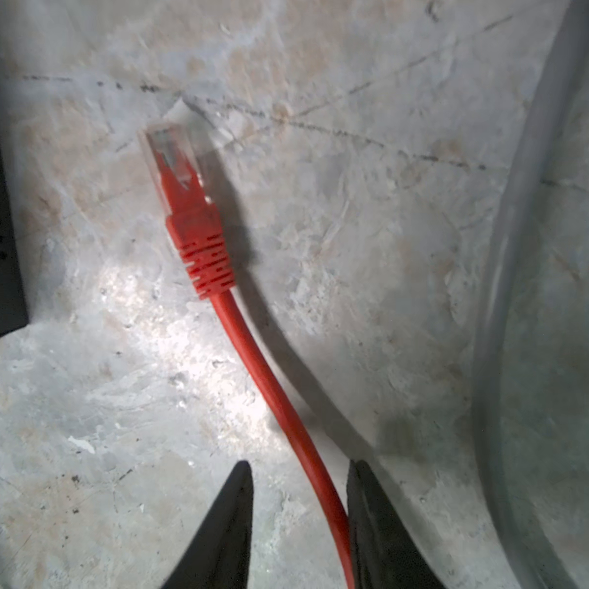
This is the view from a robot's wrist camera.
Q: How far would my fingertips travel in a straight line to get to the plug at x=181, y=173?
A: 86 millimeters
